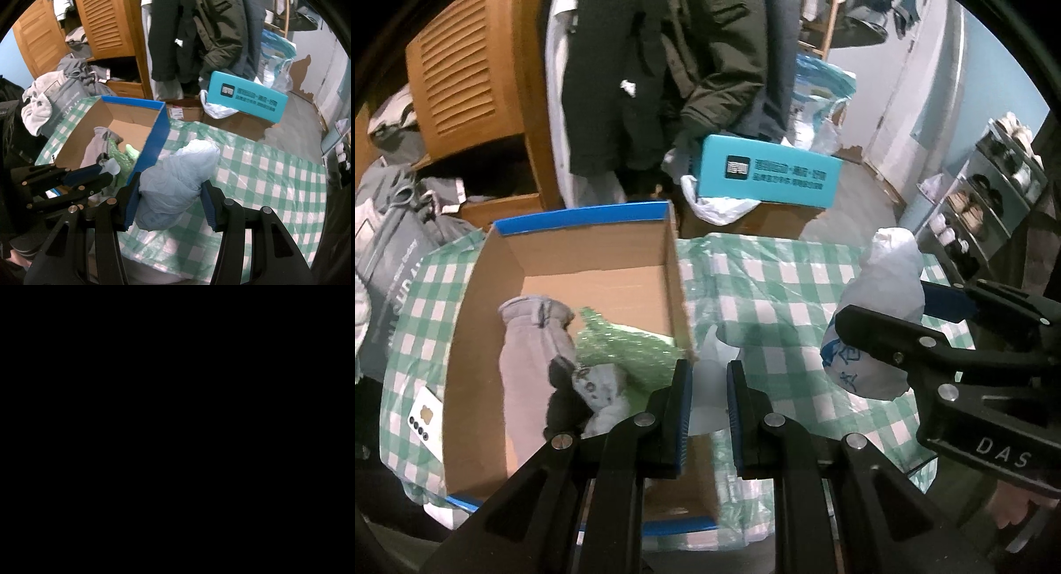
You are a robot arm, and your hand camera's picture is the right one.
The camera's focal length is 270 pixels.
[request] the camera and the cardboard box at (566, 282) less than 0.7 m apart?
A: No
B: Yes
[reply] B: Yes
[request] Which of the spot at pixel (511, 392) and the spot at pixel (903, 251) is at the greater distance from the camera?
A: the spot at pixel (511, 392)
B: the spot at pixel (903, 251)
[reply] A: the spot at pixel (511, 392)
[request] Out of the spot at pixel (680, 491) and the spot at pixel (889, 174), which one is the farther away?
A: the spot at pixel (680, 491)
B: the spot at pixel (889, 174)
[reply] B: the spot at pixel (889, 174)
[request] Given the spot at pixel (836, 148) and the spot at pixel (876, 317), return the one closer to the camera.
A: the spot at pixel (836, 148)
B: the spot at pixel (876, 317)
[reply] B: the spot at pixel (876, 317)
[request] Find the real distance, not the image one, between the spot at pixel (889, 174) and the cardboard box at (566, 282).
A: 4.094 m
B: 2.008 m
C: 0.985 m
[reply] B: 2.008 m
[request] From the camera, how far is the spot at pixel (672, 354)?
A: 0.102 m
B: 0.207 m
C: 0.050 m
D: 0.418 m
[reply] B: 0.207 m
[request] Estimate, in the real 3D scene, the distance from the spot at pixel (680, 491) to the spot at pixel (672, 354).
A: 0.060 m
B: 0.247 m
C: 0.096 m
D: 0.154 m
[reply] D: 0.154 m
